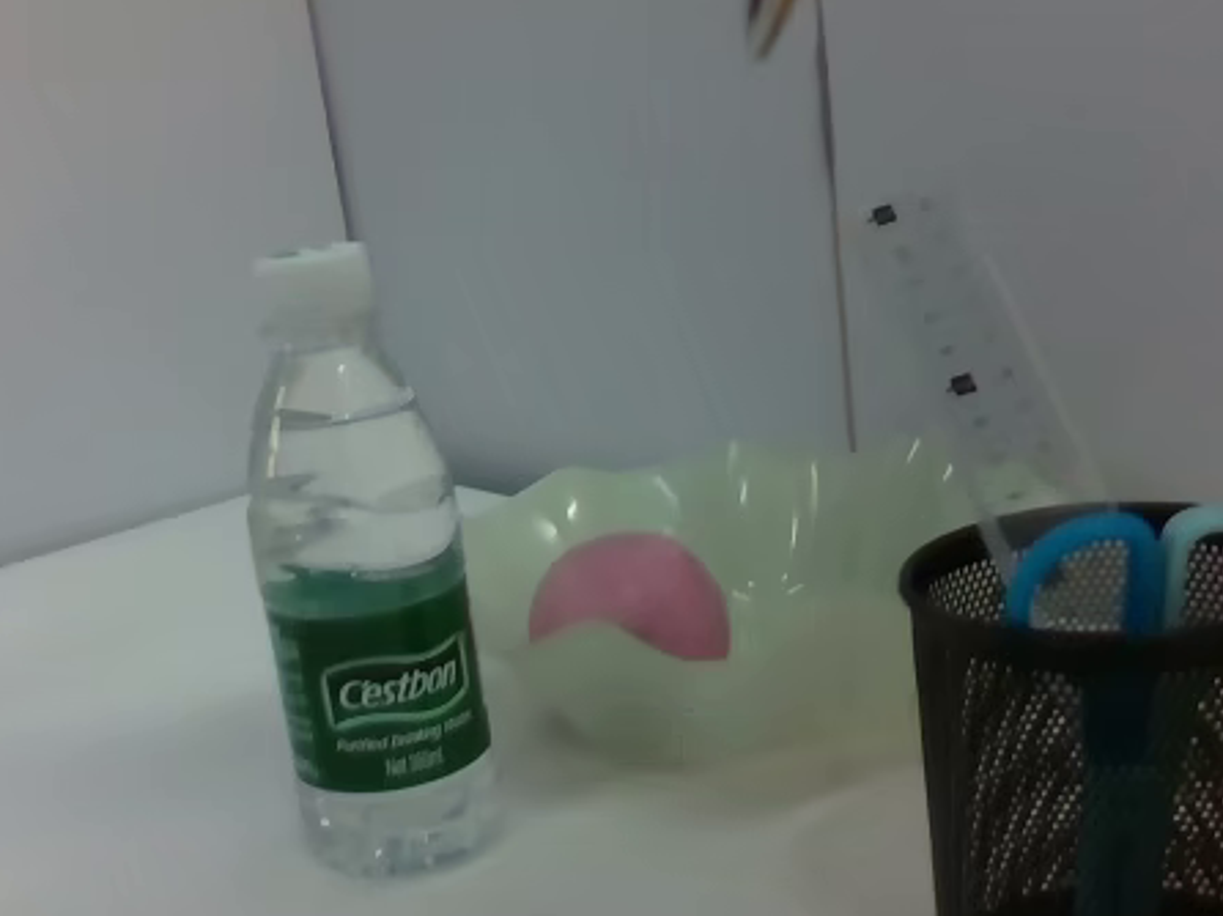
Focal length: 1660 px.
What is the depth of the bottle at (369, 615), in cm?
46.7
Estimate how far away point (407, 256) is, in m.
0.918
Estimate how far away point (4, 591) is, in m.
0.843
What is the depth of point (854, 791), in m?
0.494
